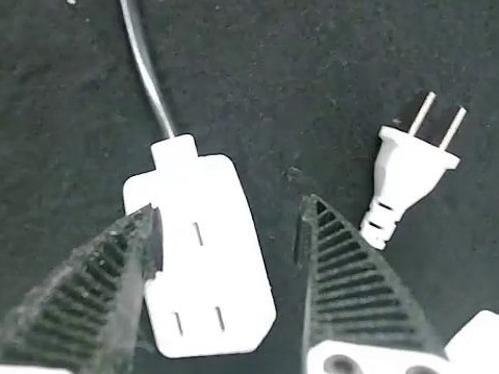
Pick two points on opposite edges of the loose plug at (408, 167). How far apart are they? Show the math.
Physical size ~ 2.2 cm
Opposite edges: (381, 143), (432, 189)
Size in pixels = sqrt((432 - 381)**2 + (189 - 143)**2) = 69 px
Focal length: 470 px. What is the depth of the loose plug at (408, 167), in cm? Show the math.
Distance from the camera = focal length * physical size / size in pixels = 470 * 2.2 / 69 = 15.0 cm
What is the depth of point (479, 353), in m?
0.17
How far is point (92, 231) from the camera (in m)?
0.14
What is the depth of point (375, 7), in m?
0.15
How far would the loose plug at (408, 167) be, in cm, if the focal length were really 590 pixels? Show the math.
Distance from the camera = focal length * physical size / size in pixels = 590 * 2.2 / 69 = 18.8 cm
